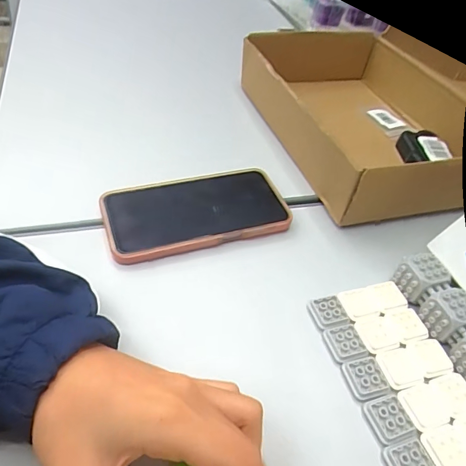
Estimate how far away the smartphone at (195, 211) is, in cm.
37.8
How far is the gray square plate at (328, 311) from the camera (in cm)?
31.7
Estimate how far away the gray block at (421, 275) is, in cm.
33.4
